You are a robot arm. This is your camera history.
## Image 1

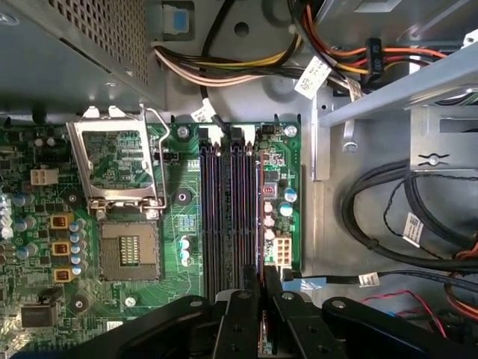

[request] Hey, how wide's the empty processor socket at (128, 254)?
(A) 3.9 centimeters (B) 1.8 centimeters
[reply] (A) 3.9 centimeters
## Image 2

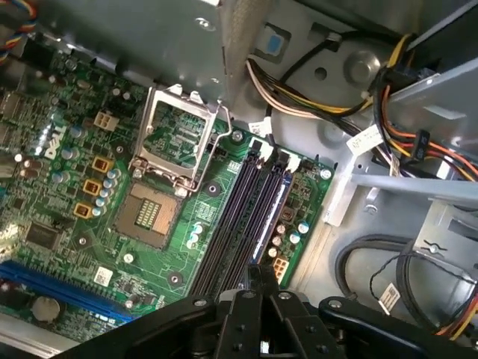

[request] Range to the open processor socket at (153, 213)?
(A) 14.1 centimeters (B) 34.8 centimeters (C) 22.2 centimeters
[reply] (C) 22.2 centimeters
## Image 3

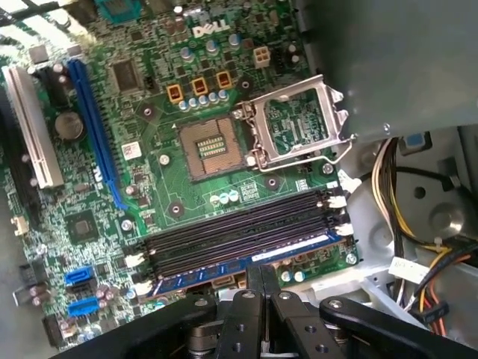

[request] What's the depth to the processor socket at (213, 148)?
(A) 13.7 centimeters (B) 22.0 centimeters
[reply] (B) 22.0 centimeters
